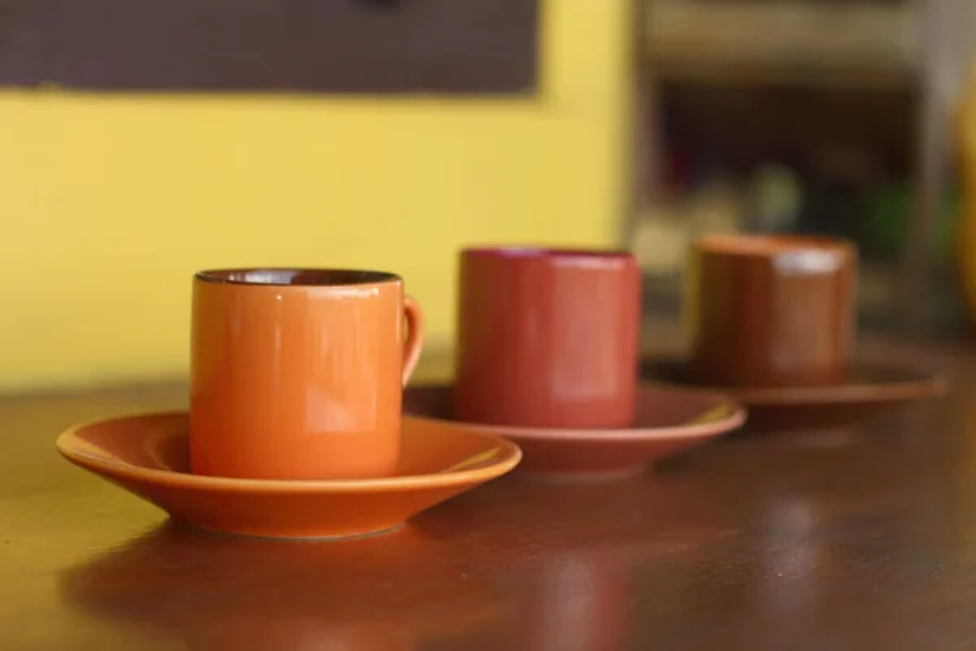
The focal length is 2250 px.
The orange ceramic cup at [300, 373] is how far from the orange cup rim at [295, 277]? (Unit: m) 0.056 metres
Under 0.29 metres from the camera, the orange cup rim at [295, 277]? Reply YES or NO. NO
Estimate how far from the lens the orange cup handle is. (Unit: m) 0.709 metres
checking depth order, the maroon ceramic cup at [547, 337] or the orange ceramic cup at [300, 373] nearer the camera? The orange ceramic cup
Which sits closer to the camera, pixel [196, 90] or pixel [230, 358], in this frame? Pixel [230, 358]
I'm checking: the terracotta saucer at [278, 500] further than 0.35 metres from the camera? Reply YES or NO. YES
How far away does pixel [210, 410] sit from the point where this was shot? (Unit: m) 0.660 metres
